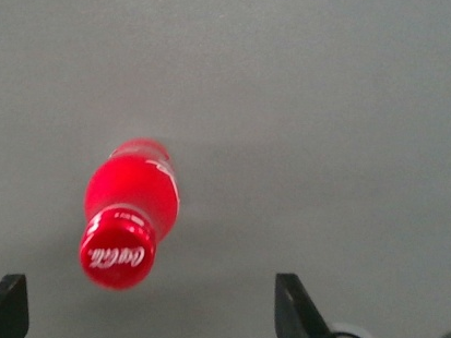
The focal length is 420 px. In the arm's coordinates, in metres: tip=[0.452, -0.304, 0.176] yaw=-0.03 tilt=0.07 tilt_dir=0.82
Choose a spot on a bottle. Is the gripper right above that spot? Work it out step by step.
Bottle: pixel (127, 220)
Where the gripper would land: (146, 281)
Offset right in the image: about -0.007 m
Offset up in the image: about 0.024 m
Image right, in the arm's axes = (cos(yaw), sin(yaw)) = (cos(-0.03), sin(-0.03)) = (1.000, -0.030)
Image up, in the arm's axes = (-sin(yaw), cos(yaw)) = (0.030, 1.000)
Move = offset right * image right + offset up * image up = -0.007 * (1.000, -0.030) + 0.024 * (0.030, 1.000) = (-0.006, 0.024) m
New position = tip + move = (0.452, -0.304) + (-0.006, 0.024) = (0.446, -0.280) m
Length of the move = sqrt((-0.006)^2 + 0.024^2) = 0.025 m
Lined up (within 0.02 m)? 0.025 >= 0.02, so no
